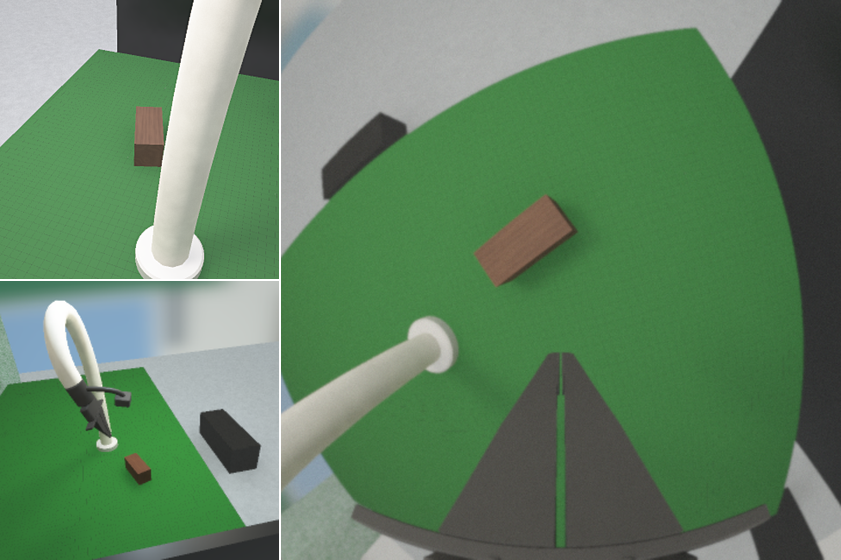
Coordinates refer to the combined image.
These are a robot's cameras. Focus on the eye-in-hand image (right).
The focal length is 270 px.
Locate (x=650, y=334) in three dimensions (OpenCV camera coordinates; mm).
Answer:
(115, 70, 332)

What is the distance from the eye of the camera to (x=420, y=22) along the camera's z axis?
1.229 meters

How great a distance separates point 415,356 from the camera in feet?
1.044

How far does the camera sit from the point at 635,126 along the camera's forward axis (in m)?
0.299

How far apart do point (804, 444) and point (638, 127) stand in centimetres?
90.0

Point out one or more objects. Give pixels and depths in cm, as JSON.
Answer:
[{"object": "block", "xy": [525, 241], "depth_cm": 29.4}]

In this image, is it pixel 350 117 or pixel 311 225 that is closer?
pixel 311 225

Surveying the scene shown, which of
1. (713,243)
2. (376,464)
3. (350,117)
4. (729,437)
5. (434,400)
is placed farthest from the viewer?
(350,117)

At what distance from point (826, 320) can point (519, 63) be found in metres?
1.712

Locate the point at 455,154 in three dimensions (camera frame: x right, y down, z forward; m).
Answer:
(-0.155, -0.184, 0.349)

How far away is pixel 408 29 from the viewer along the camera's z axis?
1255 millimetres

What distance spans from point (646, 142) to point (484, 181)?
22.0 centimetres

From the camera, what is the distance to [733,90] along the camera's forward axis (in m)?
0.260

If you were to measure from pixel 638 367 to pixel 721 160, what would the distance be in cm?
29.5

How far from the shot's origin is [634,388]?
34.5 centimetres

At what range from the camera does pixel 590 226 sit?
1.077 ft

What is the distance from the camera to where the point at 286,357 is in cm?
57.0

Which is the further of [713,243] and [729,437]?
[729,437]
